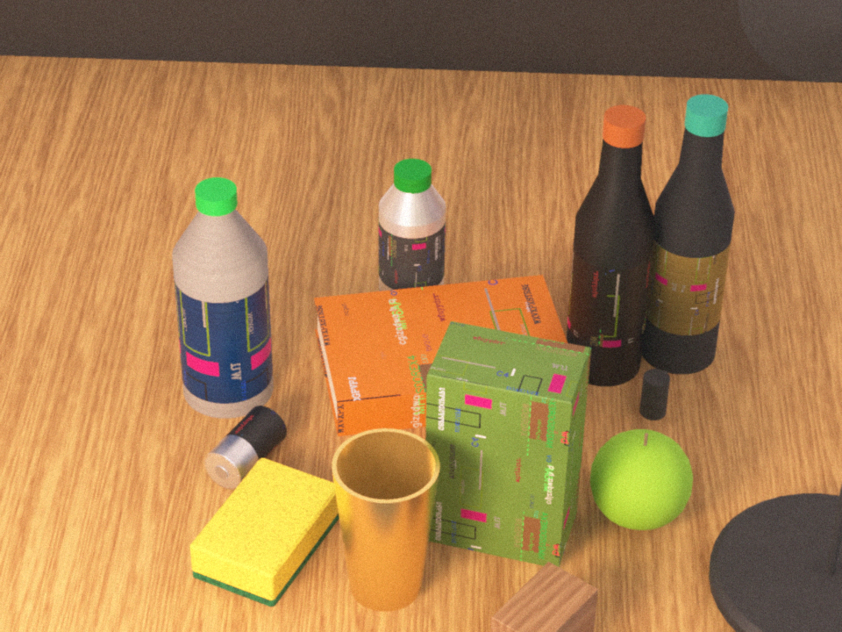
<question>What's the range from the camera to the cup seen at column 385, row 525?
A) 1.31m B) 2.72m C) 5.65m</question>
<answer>A</answer>
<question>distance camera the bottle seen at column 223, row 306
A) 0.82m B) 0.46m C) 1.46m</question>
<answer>C</answer>
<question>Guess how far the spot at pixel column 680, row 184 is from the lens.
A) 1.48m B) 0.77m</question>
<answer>A</answer>
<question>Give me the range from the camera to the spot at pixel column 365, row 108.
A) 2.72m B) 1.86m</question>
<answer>B</answer>
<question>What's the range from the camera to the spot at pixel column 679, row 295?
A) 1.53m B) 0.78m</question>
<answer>A</answer>
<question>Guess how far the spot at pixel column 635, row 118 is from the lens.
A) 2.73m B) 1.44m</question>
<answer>B</answer>
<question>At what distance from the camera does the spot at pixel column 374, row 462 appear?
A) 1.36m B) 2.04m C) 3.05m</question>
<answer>A</answer>
